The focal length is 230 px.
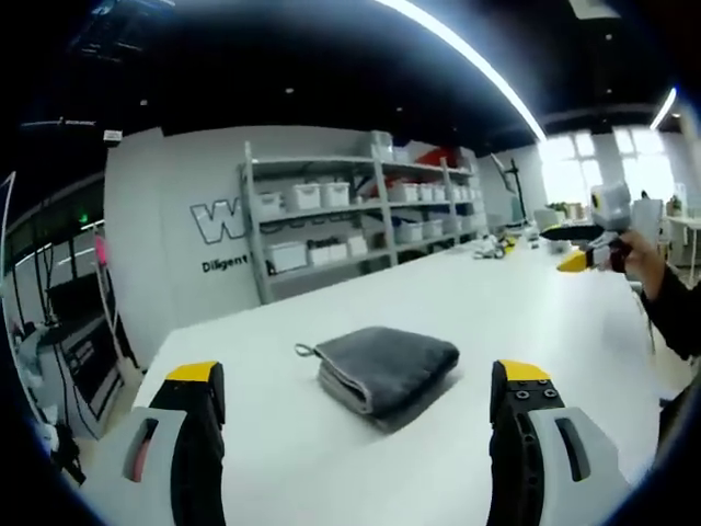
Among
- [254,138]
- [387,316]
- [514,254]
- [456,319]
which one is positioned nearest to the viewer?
[456,319]

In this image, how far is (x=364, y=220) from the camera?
322.7cm

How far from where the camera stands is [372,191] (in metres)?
3.33

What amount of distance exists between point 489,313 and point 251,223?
2444 millimetres

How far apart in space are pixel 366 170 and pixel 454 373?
3.09m

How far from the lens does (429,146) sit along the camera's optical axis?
4.35 m

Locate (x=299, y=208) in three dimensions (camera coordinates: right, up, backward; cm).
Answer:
(-51.2, 49.6, -207.9)

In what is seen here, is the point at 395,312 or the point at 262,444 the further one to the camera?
the point at 395,312

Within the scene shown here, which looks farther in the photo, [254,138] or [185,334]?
[254,138]

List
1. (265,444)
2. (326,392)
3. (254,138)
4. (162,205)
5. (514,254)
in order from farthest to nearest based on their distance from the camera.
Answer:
(254,138), (162,205), (514,254), (326,392), (265,444)

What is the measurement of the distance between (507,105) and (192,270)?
5320 mm

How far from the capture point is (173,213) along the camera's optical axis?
1.88 metres

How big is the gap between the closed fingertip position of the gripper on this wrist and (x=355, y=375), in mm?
184

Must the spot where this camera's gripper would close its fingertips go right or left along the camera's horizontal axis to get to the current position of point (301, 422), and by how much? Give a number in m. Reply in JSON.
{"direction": "left", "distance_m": 0.071}

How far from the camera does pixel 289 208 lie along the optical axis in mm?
2185

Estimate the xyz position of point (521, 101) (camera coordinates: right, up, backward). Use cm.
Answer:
(251.2, 241.8, -215.9)

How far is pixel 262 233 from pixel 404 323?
2304 mm

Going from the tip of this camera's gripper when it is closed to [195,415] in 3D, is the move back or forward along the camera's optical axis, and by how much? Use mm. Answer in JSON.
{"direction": "back", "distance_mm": 68}

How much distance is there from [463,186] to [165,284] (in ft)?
15.54

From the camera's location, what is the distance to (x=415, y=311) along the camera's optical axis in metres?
0.61

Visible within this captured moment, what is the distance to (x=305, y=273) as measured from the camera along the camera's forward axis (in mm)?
2258

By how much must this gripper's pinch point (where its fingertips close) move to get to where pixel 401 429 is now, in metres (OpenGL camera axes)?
(0.060, -0.154, -0.104)

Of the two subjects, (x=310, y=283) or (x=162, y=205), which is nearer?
(x=162, y=205)

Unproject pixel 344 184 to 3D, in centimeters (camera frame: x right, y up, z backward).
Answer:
(-10.9, 81.4, -235.0)

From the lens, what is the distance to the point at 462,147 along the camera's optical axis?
455.4 cm

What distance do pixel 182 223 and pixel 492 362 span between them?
8.818 feet

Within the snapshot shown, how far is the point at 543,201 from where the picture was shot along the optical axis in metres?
4.11
